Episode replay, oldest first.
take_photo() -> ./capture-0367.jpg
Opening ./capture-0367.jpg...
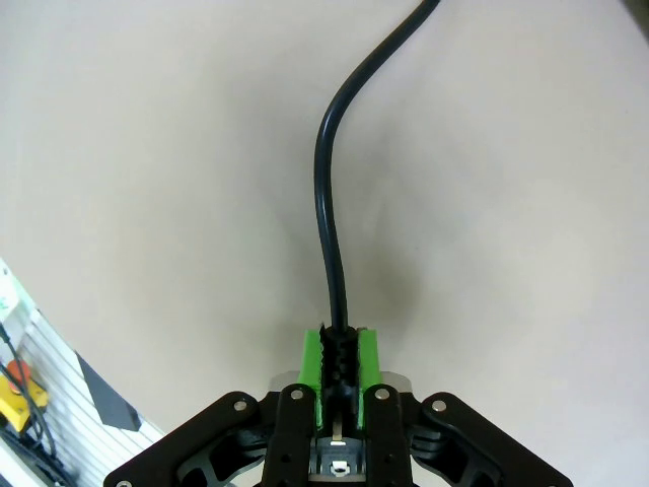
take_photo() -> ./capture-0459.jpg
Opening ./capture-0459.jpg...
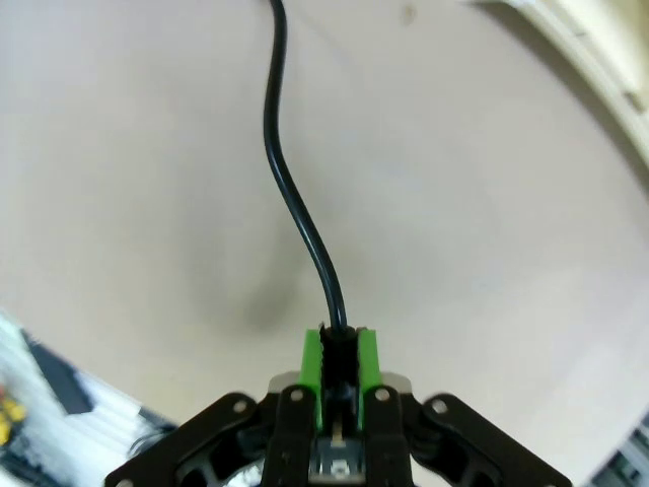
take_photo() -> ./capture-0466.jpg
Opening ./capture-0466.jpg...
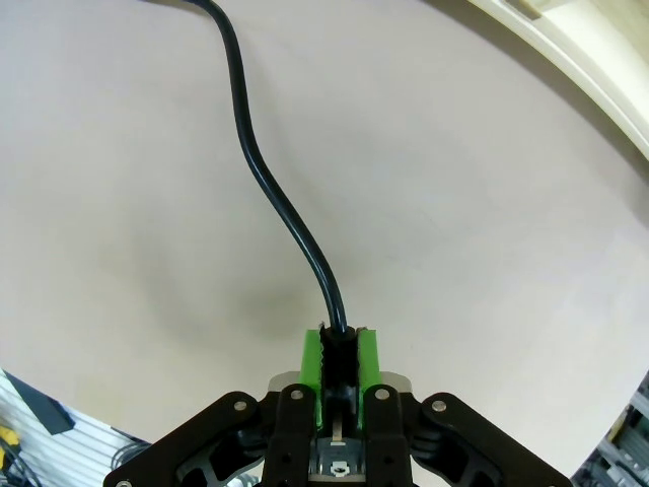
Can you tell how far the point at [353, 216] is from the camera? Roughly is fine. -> 0.23 metres
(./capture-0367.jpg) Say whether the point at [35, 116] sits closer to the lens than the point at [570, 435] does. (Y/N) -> Y
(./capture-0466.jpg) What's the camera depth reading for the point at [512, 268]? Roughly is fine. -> 0.26 metres
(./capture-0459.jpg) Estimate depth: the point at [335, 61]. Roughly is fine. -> 0.21 metres
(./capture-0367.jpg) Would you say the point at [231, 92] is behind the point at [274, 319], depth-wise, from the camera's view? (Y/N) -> N
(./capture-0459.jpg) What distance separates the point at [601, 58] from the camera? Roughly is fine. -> 0.16 metres
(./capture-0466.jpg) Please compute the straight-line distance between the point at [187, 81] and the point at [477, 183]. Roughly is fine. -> 0.20 metres
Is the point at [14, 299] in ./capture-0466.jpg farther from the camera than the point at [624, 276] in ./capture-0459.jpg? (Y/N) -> N
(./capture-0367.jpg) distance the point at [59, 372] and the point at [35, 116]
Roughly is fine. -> 0.39 metres
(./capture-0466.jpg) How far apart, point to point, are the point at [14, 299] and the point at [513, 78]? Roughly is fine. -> 0.42 metres
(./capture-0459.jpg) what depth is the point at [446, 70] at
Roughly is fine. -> 0.21 metres
